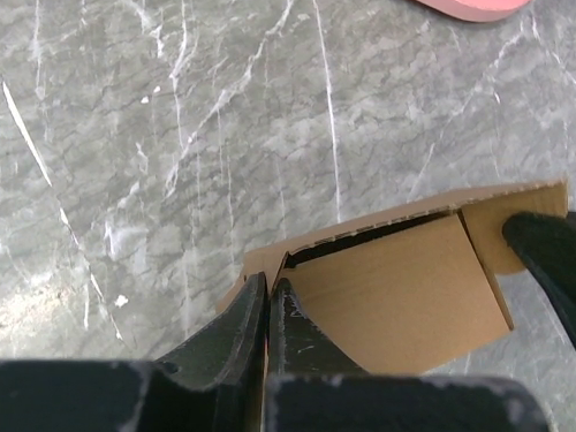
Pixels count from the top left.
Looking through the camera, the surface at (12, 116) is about 0.25 m away.
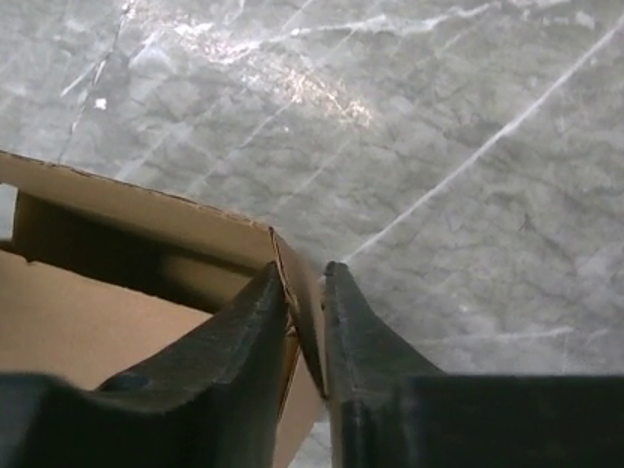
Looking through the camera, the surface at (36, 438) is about 0.03 m away.
